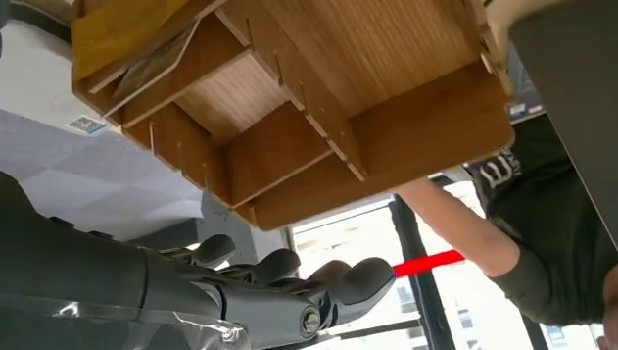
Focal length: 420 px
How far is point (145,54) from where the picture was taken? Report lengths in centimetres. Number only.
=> 21.3
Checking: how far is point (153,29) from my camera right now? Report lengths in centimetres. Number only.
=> 21.1
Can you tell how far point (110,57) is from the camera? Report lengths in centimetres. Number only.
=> 22.3
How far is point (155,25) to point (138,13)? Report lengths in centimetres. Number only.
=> 2.1
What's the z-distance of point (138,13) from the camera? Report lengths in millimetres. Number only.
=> 221
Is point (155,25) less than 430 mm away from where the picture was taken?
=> yes
